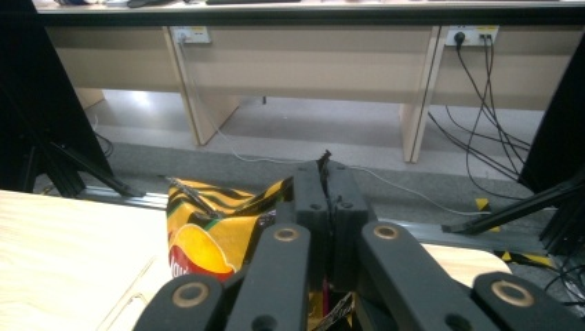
If you measured from the camera, would the surface at [523, 105] or the surface at [173, 108] be closer?
the surface at [523, 105]
The surface at [402, 48] from the surface at [523, 105], distance? Measure in feet.
approximately 1.8 feet
Tell me whether the surface at [553, 120] is closer to the camera than the surface at [402, 48]. Yes or no?
yes
Could you tell me how far apart the surface at [264, 75] and the surface at [553, 120] really are? Measure in feet.
approximately 3.6 feet
